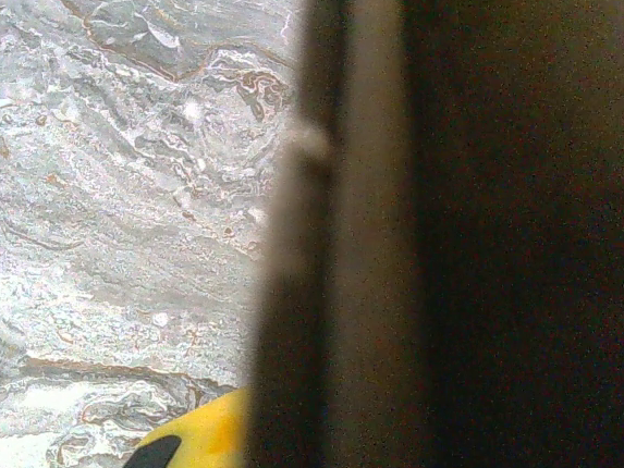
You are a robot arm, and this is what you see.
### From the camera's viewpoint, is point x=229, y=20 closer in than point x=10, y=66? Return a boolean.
False

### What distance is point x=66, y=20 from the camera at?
~33.5 centimeters.

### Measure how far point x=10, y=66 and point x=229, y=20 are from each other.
~18.0 centimeters.

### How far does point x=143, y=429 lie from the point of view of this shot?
~30.2 centimeters.

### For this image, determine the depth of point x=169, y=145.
~34.7 centimeters.

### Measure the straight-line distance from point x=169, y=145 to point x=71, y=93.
~8.1 centimeters.

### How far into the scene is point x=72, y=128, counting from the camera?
~32.2 centimeters.

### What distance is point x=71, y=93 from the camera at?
~32.7 centimeters.

